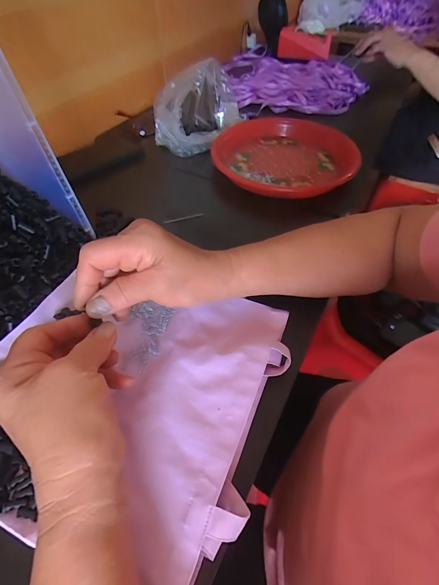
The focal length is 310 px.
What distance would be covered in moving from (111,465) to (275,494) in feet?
0.884

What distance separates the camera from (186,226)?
437mm

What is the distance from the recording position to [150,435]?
0.789ft

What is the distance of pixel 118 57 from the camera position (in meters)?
0.619

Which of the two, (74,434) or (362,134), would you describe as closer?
(74,434)

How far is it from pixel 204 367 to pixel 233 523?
115mm

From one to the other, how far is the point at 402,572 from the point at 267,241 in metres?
0.251

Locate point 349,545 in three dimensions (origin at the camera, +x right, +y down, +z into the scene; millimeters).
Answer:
(87, 170, 207)

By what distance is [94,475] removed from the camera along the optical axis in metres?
0.168

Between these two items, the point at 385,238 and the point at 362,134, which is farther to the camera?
the point at 362,134

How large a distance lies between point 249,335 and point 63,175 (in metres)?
0.264

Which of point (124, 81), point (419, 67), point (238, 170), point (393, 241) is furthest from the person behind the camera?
point (419, 67)

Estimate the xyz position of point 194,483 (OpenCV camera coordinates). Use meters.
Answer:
(-0.018, 0.136, 0.219)

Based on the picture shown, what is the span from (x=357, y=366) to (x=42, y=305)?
57.2cm

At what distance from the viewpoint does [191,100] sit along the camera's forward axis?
534 millimetres

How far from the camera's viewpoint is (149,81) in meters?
0.665

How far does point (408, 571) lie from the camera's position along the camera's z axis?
0.551ft

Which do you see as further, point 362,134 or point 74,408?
point 362,134

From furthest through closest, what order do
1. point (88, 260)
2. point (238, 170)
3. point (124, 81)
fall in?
point (124, 81)
point (238, 170)
point (88, 260)

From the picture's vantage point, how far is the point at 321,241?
0.310 m

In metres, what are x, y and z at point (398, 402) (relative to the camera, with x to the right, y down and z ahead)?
(0.134, 0.082, 0.231)

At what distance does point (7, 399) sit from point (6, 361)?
2.7cm

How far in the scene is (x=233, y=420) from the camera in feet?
0.812
